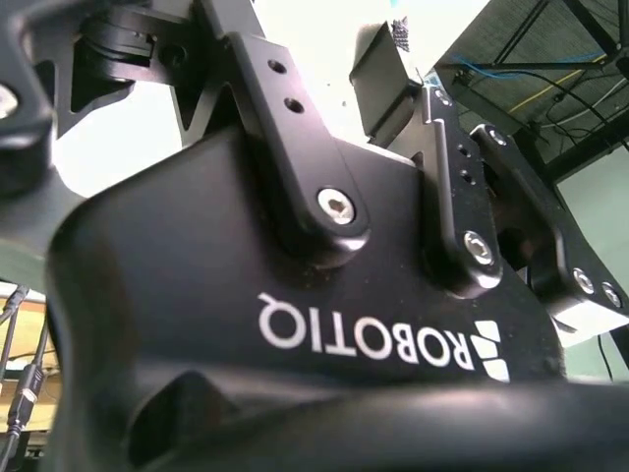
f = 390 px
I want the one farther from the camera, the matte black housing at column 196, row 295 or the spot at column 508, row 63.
the spot at column 508, row 63
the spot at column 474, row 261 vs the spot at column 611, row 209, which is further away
the spot at column 611, row 209
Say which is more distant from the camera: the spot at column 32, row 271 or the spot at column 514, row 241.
the spot at column 514, row 241
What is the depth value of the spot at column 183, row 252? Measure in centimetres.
6.4 centimeters
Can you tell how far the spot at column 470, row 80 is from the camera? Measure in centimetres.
135.2 centimeters
